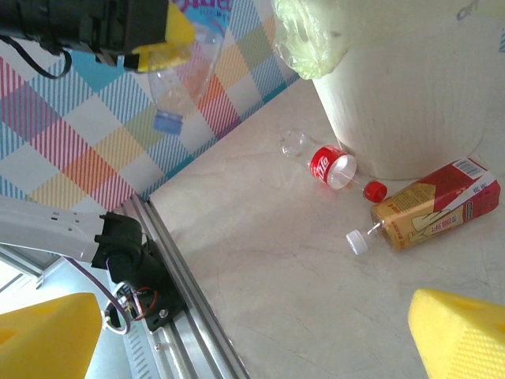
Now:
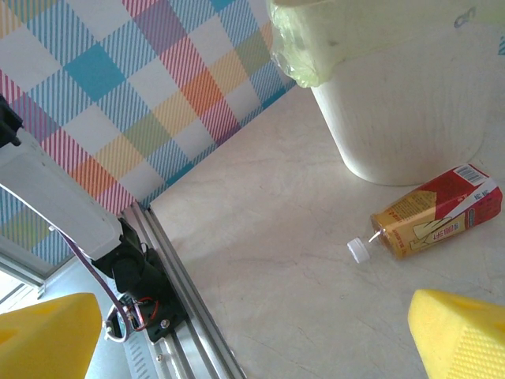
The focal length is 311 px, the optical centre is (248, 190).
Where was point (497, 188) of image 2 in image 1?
[495, 181]
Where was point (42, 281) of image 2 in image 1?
[40, 271]
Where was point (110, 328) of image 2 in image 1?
[108, 318]
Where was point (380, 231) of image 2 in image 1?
[379, 223]
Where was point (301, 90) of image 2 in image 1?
[303, 83]
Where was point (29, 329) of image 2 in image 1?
on the gripper
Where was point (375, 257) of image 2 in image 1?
[374, 249]
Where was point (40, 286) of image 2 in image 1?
[39, 276]
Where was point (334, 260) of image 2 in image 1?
[333, 252]
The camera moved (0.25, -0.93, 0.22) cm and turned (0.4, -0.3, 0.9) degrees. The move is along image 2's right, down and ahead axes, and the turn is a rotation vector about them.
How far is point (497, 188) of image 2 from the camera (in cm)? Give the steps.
Same point in image 1: (495, 181)
Lens distortion: small
Corrected for the turn = (495, 181) rotated by (-0.4, 0.3, -0.9) degrees = (497, 179)
Shift in y = 179 - 188 = -9 px, too small to triangulate
Estimated depth ≈ 34.9 cm
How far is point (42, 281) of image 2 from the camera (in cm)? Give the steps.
Same point in image 1: (40, 271)
Lens distortion: small
Corrected for the turn = (40, 271) rotated by (-0.4, 0.3, -0.9) degrees = (43, 276)
Shift in y = 276 - 281 = -5 px, too small to triangulate
Estimated depth ≈ 75.0 cm
